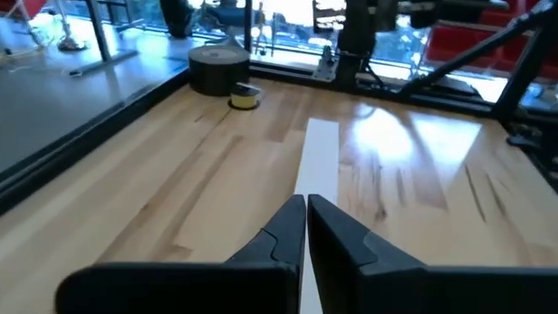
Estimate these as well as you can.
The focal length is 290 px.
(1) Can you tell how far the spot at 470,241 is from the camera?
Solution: around 350 mm
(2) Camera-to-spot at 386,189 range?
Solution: around 415 mm
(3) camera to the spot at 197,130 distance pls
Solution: around 500 mm
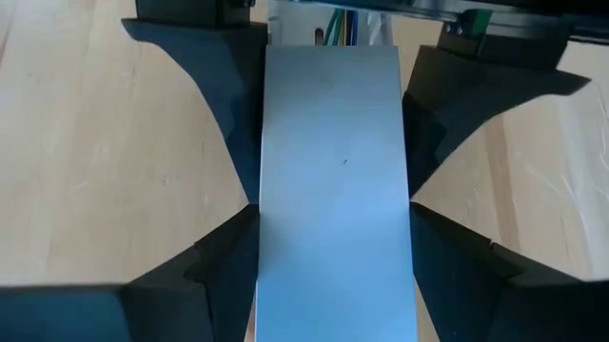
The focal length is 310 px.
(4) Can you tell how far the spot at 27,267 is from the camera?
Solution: around 142 mm
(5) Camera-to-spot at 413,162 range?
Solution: around 108 mm
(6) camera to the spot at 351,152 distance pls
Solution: around 102 mm
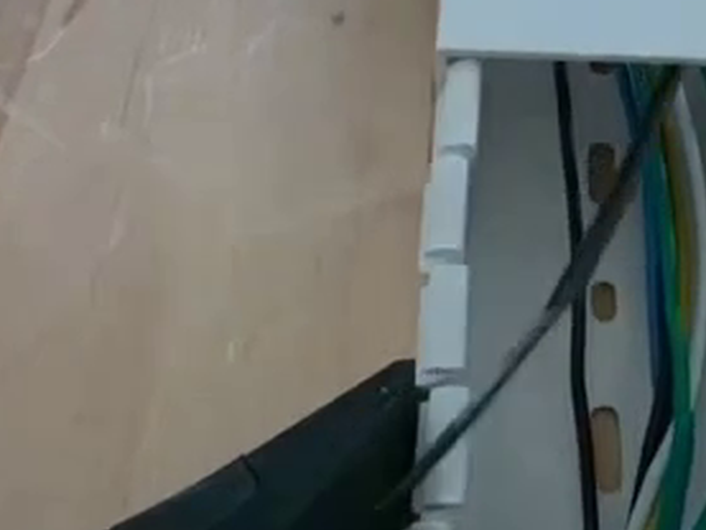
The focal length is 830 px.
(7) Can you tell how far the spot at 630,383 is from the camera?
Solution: around 127 mm
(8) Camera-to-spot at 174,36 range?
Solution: around 182 mm
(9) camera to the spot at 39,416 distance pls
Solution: around 153 mm
